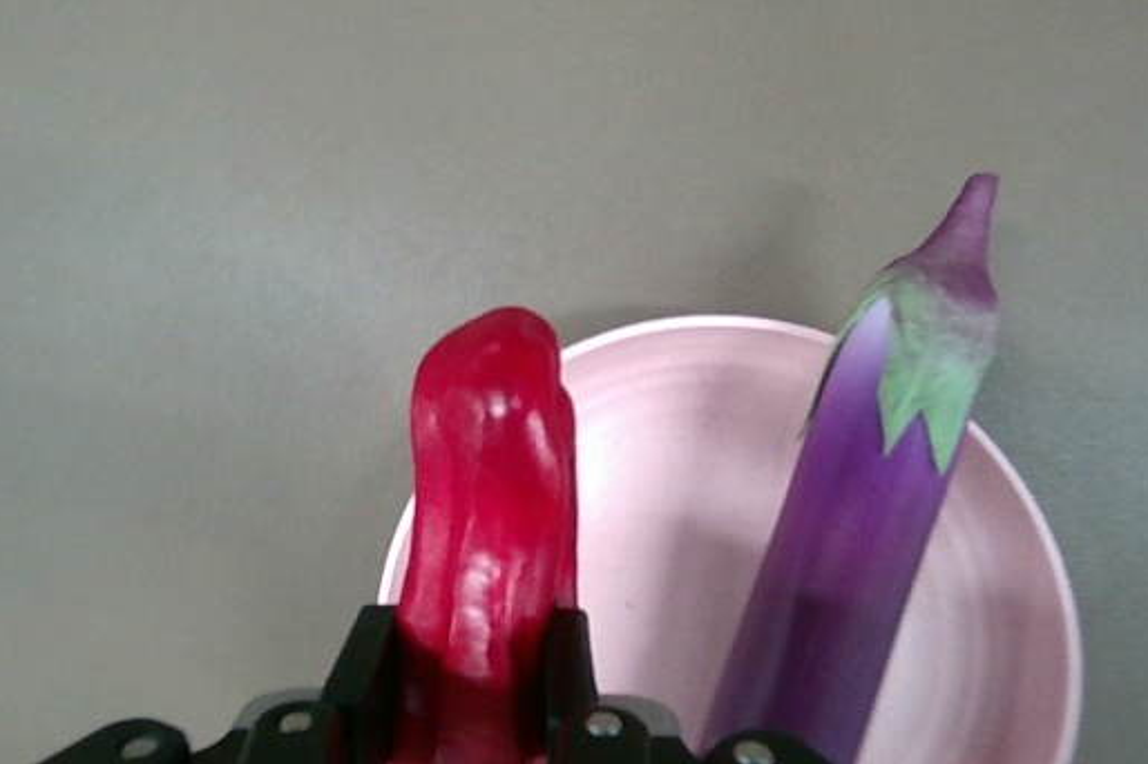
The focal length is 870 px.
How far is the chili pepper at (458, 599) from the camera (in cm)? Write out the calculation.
True size ≈ 2.6 cm
Edge pixels: (399, 594), (553, 608)
Size in the image = √((553 − 399)² + (608 − 594)²) = 155 px
Distance from the camera = focal length × true size ÷ size in the image = 870 × 2.6 ÷ 155 = 14.6 cm
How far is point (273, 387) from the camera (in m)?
0.287
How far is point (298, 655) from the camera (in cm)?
28.7
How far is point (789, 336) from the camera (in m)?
0.242
